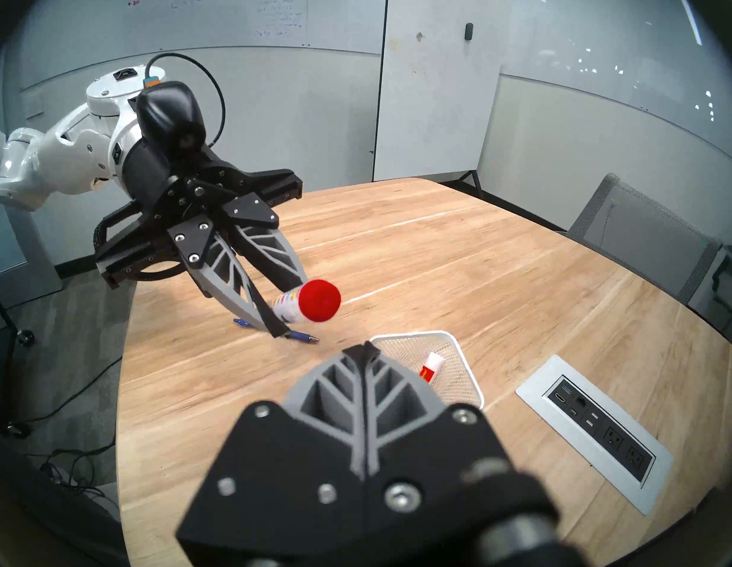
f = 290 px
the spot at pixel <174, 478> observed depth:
0.262 metres
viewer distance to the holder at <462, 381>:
0.283 metres
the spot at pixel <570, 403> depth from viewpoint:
0.369 metres
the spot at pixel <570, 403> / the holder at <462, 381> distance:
0.221 metres
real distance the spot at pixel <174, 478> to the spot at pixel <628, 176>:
2.740 metres
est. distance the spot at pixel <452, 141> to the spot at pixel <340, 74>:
1.091 metres
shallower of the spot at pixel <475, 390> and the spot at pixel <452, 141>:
the spot at pixel <475, 390>
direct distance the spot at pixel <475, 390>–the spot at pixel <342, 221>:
0.579 metres
